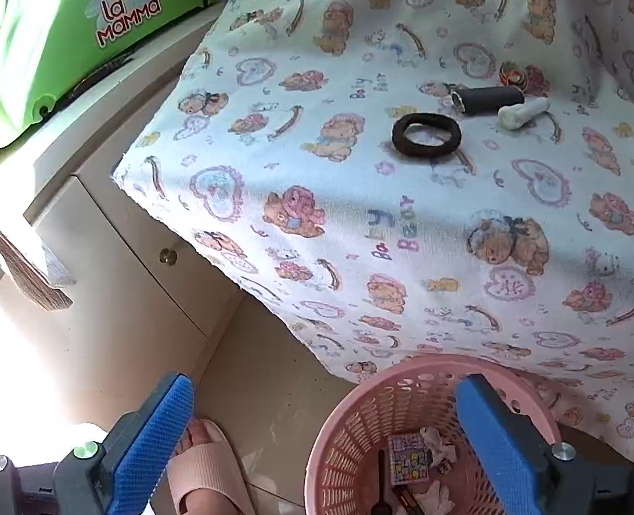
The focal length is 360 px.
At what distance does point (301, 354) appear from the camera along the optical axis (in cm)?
55.2

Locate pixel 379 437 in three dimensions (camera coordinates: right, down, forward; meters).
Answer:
(0.084, 0.241, 0.432)

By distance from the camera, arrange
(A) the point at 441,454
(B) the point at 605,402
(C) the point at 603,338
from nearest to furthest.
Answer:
(C) the point at 603,338 → (B) the point at 605,402 → (A) the point at 441,454

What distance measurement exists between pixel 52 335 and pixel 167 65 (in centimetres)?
28.8

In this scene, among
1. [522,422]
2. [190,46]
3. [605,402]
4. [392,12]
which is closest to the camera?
[522,422]

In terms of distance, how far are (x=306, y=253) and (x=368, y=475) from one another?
394 mm

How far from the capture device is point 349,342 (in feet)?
1.098

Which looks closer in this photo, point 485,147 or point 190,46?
point 485,147

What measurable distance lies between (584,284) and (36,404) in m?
0.418

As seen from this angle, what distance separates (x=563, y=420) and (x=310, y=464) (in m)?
0.285

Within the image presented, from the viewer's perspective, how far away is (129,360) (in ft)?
1.198

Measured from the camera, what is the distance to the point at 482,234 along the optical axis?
5.40 inches

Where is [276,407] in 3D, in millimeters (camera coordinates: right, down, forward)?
(-62, 226, 505)

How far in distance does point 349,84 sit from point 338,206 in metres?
0.119

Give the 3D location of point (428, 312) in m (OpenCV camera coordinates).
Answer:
(0.066, 0.032, 0.202)

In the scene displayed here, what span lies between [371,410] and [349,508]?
0.483ft

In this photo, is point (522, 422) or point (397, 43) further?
point (397, 43)

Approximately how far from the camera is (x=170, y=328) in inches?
16.98

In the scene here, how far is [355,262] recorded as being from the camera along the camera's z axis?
18.2 centimetres

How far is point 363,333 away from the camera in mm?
299

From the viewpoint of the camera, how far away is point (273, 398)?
515mm

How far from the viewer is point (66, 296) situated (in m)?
0.252

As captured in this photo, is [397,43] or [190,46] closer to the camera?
[397,43]
